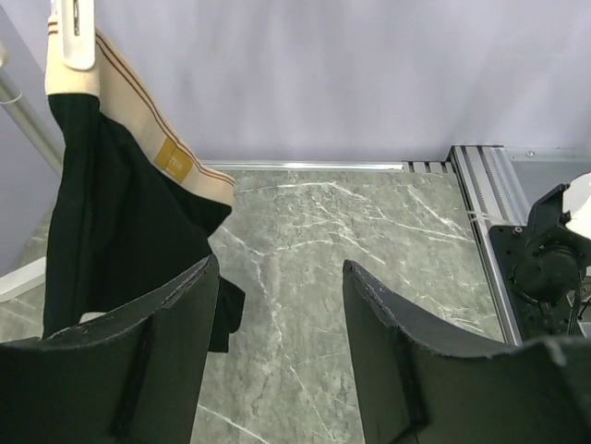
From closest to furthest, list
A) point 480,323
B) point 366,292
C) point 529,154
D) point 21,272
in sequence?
point 366,292, point 480,323, point 21,272, point 529,154

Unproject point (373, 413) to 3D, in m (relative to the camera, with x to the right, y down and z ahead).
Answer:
(0.020, 0.049, 0.093)

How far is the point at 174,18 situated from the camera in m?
0.52

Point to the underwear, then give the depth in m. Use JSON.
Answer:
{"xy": [111, 213], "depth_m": 0.223}

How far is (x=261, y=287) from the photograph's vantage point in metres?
0.51

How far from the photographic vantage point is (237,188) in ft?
2.07

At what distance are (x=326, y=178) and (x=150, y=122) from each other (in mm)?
423

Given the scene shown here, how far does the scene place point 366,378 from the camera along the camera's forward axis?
0.10 meters

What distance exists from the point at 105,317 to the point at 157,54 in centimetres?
57.8

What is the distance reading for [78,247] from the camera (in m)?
0.21

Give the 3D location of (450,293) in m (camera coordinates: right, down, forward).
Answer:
(0.212, 0.094, 0.489)

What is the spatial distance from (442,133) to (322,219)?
27.7cm

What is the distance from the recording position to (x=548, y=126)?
2.038 ft

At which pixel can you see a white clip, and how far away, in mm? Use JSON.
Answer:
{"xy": [72, 32], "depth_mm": 176}

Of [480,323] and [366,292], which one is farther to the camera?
[480,323]

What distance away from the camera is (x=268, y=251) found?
546mm

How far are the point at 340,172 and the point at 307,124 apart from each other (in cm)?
10.3

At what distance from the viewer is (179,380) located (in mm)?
102

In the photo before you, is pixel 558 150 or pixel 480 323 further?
pixel 558 150
